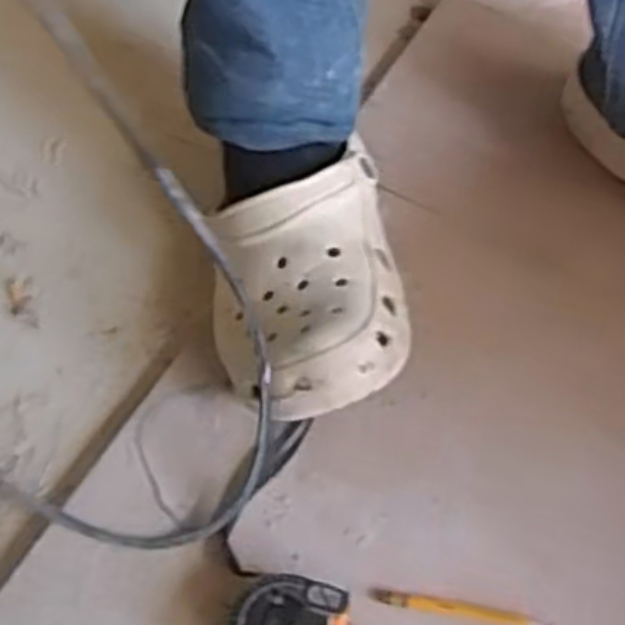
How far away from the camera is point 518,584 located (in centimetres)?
56.5

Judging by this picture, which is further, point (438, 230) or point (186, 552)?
point (438, 230)

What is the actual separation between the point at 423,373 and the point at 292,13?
237mm

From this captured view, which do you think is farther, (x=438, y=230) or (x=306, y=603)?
(x=438, y=230)

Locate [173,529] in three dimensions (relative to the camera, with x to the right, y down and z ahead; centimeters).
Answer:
(-8.1, 12.6, 58.2)

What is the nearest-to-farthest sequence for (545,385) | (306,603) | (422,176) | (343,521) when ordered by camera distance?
(306,603) → (343,521) → (545,385) → (422,176)

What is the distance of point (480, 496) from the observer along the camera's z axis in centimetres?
59.5

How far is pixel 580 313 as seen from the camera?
0.706 metres

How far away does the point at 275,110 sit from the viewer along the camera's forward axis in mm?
604

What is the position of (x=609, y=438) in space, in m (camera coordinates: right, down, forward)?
(0.195, 0.083, 0.638)

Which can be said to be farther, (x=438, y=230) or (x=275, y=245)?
(x=438, y=230)

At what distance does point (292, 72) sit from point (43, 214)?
236mm

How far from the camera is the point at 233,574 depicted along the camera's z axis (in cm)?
56.7

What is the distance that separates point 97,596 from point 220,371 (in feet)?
0.511

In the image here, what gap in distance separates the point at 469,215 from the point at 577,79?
0.133 metres

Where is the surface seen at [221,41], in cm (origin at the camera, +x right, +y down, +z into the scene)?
(-5.2, -15.7, 57.4)

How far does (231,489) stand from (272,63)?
252 millimetres

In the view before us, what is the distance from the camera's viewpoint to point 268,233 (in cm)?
59.6

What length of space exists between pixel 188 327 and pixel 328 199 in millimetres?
133

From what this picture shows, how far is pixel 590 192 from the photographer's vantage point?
0.762 m

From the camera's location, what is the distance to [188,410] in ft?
2.044

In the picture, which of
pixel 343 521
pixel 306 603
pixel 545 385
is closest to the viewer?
pixel 306 603

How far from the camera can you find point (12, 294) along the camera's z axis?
0.685m
